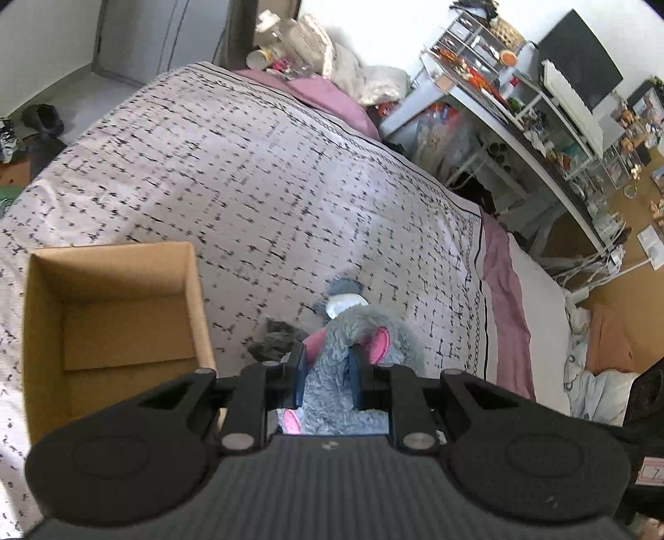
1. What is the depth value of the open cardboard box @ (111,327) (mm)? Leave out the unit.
250
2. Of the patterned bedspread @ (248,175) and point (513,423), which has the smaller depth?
point (513,423)
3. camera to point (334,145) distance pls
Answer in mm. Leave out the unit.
570
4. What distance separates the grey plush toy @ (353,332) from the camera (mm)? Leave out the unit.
147
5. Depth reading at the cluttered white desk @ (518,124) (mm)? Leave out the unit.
696
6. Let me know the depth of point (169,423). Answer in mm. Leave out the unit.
60
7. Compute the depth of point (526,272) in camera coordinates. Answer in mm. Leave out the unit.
726
